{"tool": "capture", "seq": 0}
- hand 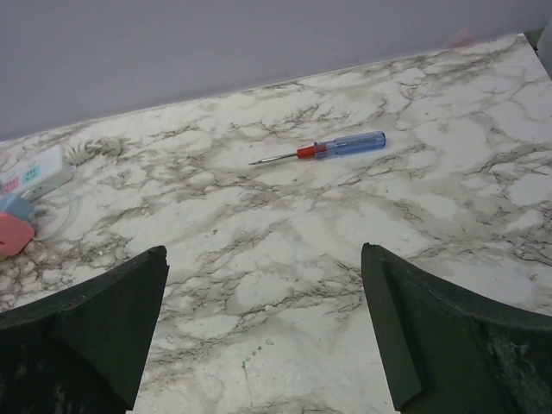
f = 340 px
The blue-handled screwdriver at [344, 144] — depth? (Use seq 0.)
46.1 centimetres
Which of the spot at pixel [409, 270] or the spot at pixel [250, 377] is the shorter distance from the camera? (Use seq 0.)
The spot at pixel [409, 270]
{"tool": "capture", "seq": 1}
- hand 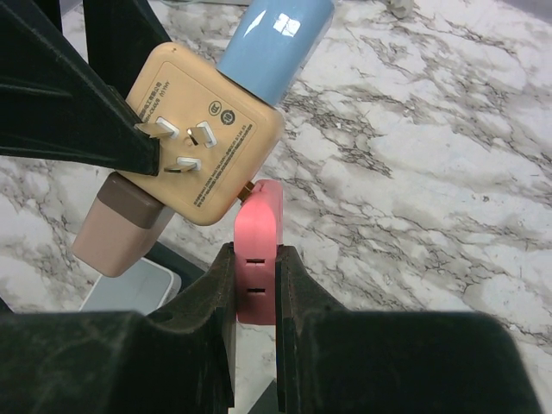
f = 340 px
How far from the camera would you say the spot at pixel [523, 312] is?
32.5 centimetres
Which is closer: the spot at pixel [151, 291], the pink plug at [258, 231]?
The pink plug at [258, 231]
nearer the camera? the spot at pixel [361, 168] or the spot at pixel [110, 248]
The spot at pixel [110, 248]
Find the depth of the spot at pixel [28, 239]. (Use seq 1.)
38.9 centimetres
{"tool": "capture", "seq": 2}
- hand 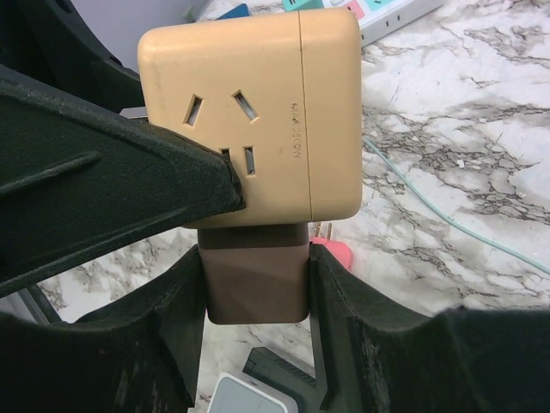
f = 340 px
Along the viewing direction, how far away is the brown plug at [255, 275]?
12.0 centimetres
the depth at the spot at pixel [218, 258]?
12.0 centimetres
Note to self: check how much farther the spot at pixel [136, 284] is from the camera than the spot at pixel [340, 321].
33.9 centimetres
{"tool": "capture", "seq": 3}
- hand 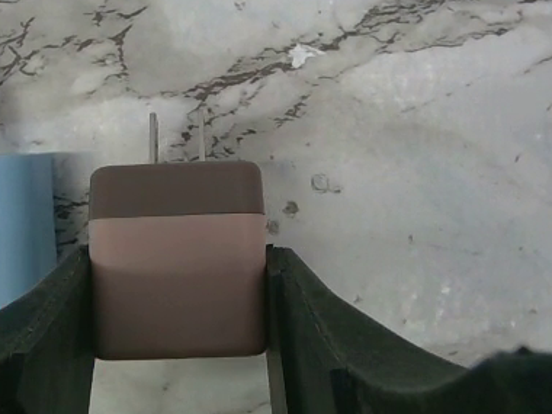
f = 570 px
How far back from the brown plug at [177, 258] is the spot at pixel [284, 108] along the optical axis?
4.1 centimetres
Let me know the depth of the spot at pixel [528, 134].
17.1 centimetres
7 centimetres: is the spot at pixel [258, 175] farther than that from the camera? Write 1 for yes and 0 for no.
1
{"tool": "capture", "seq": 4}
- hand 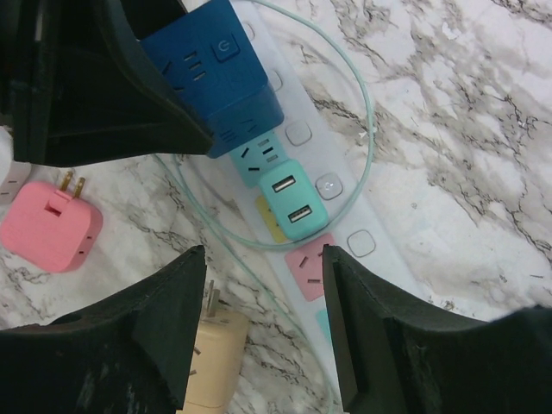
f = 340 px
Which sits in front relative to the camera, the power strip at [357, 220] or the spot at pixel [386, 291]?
The spot at pixel [386, 291]
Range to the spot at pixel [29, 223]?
25.2 centimetres
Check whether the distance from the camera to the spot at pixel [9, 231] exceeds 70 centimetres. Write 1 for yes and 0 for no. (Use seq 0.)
0
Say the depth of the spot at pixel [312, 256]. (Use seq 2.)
12.8 centimetres
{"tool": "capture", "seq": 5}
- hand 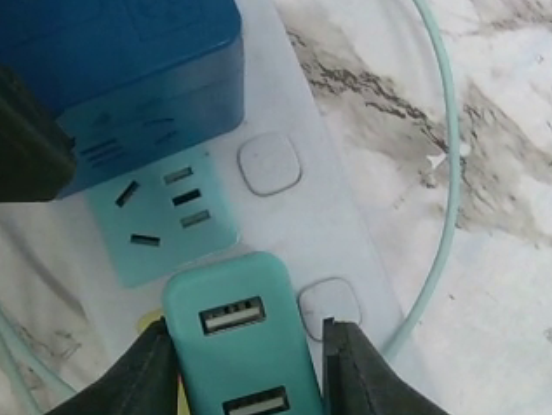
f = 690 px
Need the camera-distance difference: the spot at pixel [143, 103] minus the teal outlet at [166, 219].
-5.5 centimetres
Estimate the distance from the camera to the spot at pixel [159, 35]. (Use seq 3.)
16.4 centimetres
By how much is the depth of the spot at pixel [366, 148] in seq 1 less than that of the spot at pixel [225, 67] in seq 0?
18.6 centimetres
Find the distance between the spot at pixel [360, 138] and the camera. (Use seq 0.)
45.9 centimetres
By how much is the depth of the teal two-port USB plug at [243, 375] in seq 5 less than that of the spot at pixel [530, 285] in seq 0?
19.6 centimetres
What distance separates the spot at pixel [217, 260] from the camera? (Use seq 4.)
25.4 centimetres
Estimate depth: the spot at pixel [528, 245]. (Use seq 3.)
17.5 centimetres
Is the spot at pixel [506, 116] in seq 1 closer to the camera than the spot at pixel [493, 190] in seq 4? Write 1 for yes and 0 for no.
0
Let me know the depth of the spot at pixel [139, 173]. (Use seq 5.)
19.2 centimetres
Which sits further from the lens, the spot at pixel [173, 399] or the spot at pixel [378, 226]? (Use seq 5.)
The spot at pixel [378, 226]
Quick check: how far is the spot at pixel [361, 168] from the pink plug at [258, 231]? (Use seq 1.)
29.1 centimetres
